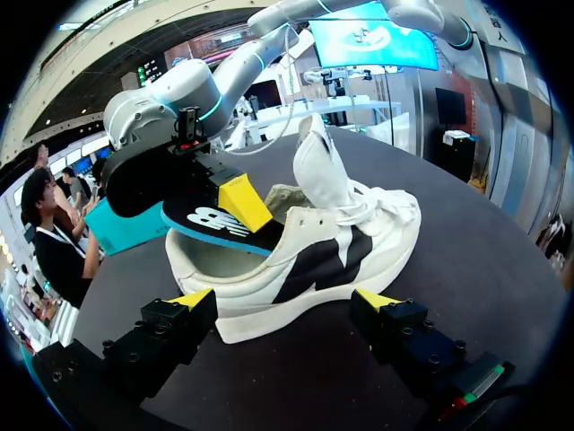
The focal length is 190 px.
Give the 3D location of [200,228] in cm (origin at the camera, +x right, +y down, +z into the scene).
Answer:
(-5.8, 0.6, 12.2)

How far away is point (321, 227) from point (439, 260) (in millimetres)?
180

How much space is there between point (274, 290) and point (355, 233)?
8.0 cm

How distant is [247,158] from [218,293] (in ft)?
2.155

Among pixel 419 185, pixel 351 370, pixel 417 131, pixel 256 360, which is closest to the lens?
pixel 351 370

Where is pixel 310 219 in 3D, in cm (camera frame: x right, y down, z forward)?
(1.8, 0.0, 13.3)

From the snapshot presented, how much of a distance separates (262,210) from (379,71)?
3.831 meters

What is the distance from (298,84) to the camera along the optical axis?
4.949 meters

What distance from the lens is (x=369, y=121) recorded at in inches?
107.77

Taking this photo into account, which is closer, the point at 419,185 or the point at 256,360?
the point at 256,360

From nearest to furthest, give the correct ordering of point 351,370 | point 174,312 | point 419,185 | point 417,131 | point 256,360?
point 174,312, point 351,370, point 256,360, point 419,185, point 417,131

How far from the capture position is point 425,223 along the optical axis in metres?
0.233

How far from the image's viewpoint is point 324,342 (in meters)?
0.149

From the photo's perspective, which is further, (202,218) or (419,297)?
(419,297)

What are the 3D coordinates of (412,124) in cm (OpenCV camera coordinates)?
(121.9, -91.8, 135.5)

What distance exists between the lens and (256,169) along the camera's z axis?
1.878 ft

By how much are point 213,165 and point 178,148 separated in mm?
42

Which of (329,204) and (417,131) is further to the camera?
(417,131)

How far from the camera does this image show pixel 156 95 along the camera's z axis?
6.70 inches

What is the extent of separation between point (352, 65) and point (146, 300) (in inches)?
71.64

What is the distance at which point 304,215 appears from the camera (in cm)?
13.1

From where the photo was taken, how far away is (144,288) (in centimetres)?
24.7

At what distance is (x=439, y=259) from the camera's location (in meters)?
0.178
